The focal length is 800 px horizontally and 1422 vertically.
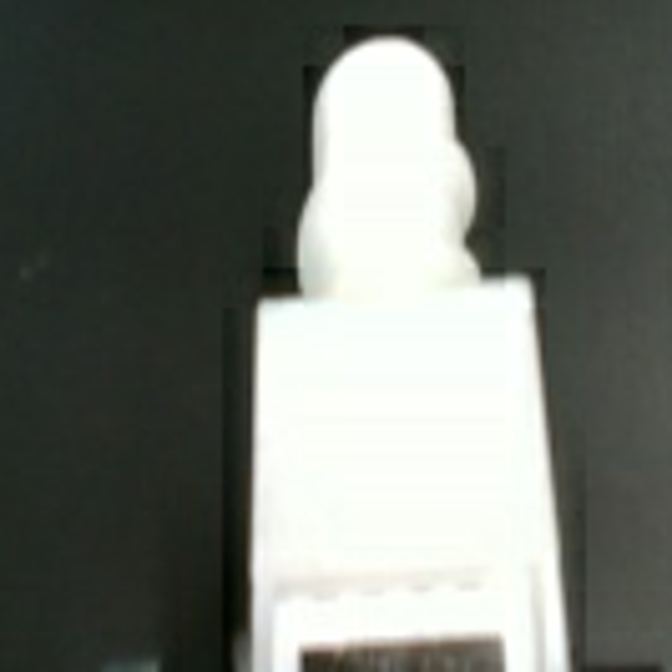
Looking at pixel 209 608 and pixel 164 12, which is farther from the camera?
pixel 164 12

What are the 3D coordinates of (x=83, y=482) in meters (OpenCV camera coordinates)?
(-0.038, 0.012, 0.120)

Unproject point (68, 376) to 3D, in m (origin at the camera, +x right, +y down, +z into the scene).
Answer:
(-0.042, 0.004, 0.125)

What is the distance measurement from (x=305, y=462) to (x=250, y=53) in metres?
0.07

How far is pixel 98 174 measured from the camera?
0.14 meters

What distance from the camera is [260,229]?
0.429ft

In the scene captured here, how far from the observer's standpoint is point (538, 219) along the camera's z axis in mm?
128

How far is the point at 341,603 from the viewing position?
0.238 ft

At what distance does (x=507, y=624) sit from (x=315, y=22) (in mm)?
87

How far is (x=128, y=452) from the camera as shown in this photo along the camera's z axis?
121 millimetres

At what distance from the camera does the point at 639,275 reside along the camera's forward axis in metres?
0.12

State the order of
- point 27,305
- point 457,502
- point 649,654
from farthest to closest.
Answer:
1. point 27,305
2. point 649,654
3. point 457,502

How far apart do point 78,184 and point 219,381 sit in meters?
0.03

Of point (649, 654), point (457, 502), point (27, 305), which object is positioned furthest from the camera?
point (27, 305)

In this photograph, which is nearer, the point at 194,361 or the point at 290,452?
the point at 290,452

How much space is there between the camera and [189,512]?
0.387 ft

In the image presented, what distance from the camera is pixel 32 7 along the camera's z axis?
147 millimetres

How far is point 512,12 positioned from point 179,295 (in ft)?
0.21

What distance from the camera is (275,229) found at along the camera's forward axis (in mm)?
131

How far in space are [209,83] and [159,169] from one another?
0.01m

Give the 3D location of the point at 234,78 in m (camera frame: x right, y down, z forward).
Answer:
(-0.018, -0.025, 0.140)

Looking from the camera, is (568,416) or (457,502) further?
(568,416)
